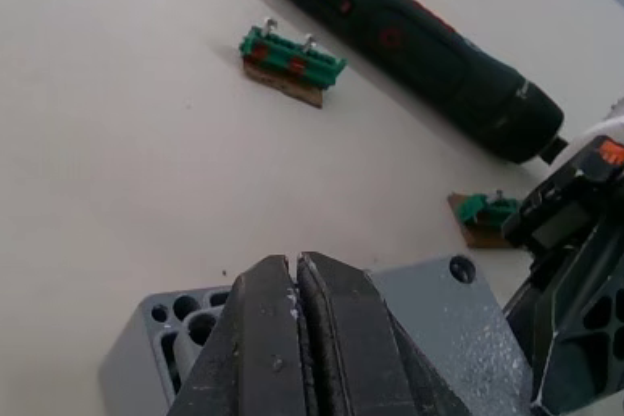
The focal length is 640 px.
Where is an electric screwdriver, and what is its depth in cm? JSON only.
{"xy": [495, 105], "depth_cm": 32.3}
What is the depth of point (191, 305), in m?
0.153
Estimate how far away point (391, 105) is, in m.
0.333
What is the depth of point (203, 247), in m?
0.226
